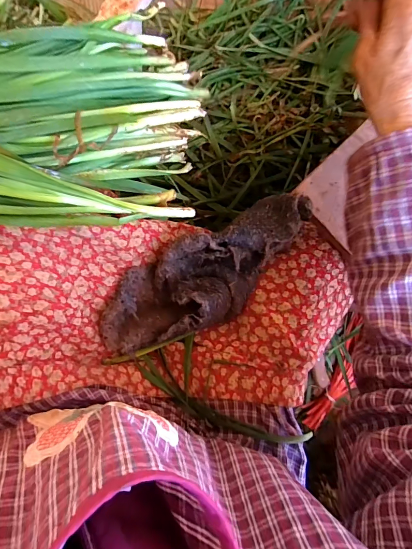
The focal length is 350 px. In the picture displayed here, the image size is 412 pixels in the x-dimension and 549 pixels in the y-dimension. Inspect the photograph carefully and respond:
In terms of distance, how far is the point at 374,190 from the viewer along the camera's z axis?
0.915 feet

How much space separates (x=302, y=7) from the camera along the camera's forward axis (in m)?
0.74

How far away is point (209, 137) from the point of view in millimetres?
641

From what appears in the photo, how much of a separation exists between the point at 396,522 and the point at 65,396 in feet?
0.94

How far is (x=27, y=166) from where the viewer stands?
0.747 ft

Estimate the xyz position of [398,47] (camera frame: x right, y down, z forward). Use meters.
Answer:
(0.142, -0.168, 0.255)

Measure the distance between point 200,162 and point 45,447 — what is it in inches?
21.40

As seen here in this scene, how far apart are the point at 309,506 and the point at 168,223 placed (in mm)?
317

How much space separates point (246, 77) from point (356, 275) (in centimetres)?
51.9

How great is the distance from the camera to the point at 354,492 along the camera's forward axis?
0.877 ft

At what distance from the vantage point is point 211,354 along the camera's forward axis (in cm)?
39.4

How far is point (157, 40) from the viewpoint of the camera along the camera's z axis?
0.30 meters

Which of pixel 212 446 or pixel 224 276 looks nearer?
pixel 212 446

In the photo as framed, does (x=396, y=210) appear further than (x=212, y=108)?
No

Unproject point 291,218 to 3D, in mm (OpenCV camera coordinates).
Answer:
(91, -59, 365)

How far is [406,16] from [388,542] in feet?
1.13

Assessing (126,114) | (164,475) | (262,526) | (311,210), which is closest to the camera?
(164,475)

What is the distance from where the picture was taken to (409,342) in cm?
25.8

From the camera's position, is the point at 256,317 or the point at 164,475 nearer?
the point at 164,475

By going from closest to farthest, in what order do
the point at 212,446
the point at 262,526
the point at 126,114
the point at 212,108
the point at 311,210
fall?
the point at 262,526 < the point at 126,114 < the point at 212,446 < the point at 311,210 < the point at 212,108

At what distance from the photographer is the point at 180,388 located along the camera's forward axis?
398mm

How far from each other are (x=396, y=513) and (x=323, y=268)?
25.0 centimetres

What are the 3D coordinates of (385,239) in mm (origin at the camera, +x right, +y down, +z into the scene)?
(142, -28, 275)
